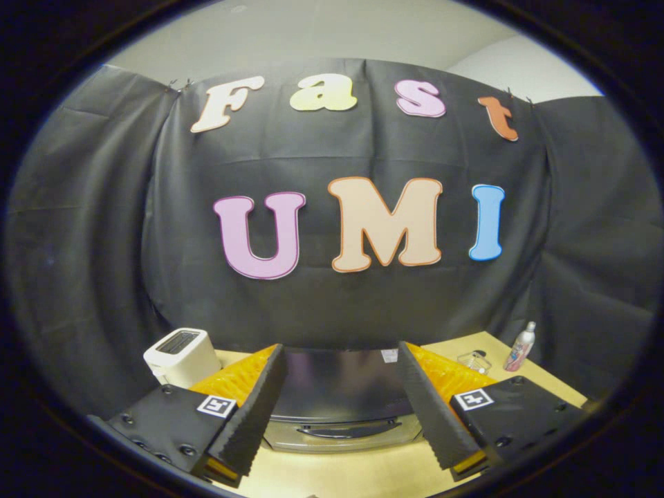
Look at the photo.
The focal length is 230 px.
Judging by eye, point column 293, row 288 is 70.6cm from the camera.
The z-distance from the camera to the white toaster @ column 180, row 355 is 39.4cm.
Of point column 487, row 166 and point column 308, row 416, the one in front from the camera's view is point column 308, row 416.
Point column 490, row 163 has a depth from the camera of 65.1cm.
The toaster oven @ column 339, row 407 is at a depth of 25.4cm.
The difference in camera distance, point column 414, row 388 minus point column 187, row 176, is -55.5cm.
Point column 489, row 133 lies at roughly 63.2cm from the camera.
